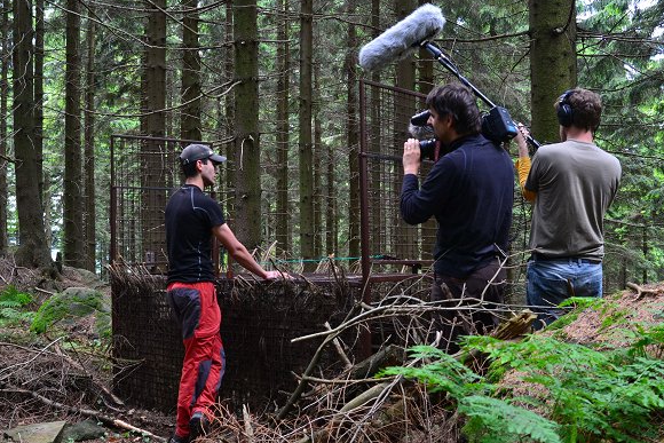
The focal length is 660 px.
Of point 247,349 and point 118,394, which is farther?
point 118,394

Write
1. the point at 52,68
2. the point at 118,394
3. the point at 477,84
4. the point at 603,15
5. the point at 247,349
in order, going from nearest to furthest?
the point at 247,349
the point at 118,394
the point at 477,84
the point at 603,15
the point at 52,68

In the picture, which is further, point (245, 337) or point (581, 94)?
point (245, 337)

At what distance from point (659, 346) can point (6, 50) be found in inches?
688

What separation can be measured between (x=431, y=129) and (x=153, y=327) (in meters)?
3.41

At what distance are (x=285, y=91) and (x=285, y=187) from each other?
290cm

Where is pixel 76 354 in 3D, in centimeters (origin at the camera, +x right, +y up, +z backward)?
(-262, -136, -677)

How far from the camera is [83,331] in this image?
8.43m

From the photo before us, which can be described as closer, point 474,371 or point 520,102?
point 474,371

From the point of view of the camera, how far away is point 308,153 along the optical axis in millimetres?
14179

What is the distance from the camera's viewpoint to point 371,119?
17.0ft

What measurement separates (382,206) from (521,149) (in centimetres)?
121

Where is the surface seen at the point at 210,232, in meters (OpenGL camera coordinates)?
(-1.01, -0.09, -5.49)

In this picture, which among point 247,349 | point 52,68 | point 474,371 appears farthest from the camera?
point 52,68

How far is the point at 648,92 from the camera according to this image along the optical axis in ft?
46.6

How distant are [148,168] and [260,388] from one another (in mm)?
3464

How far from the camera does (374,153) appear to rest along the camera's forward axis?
474 cm

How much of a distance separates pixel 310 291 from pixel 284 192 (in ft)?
44.7

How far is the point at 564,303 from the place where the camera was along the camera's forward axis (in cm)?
332

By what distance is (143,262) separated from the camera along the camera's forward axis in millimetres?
7147

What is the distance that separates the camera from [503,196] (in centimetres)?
381

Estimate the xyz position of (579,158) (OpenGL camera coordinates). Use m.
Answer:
(1.51, 0.38, -4.06)

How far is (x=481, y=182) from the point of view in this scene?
3704 millimetres
